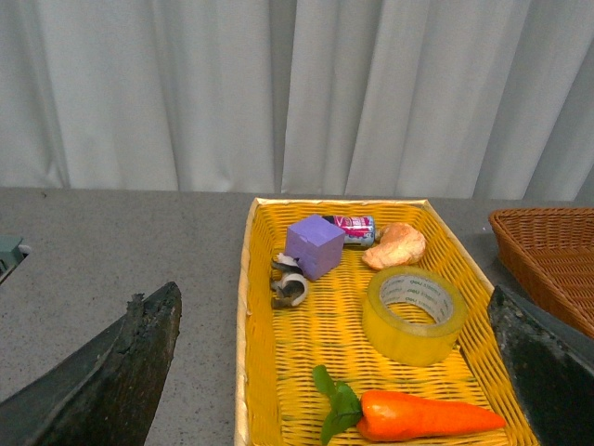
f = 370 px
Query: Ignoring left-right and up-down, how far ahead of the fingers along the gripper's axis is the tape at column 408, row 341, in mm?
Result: Something like 194 mm.
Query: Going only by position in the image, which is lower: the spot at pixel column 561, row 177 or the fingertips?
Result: In the image, the fingertips appear lower than the spot at pixel column 561, row 177.
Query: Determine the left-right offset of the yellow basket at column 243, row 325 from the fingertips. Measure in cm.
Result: 6.0 cm to the left or so.
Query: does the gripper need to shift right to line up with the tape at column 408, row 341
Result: Yes.
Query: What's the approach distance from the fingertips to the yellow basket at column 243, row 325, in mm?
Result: 179 mm in the pointing direction.
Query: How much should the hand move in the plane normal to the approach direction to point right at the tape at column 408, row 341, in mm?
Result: You'd move 107 mm to the right and 226 mm down.
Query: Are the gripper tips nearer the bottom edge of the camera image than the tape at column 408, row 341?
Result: No.
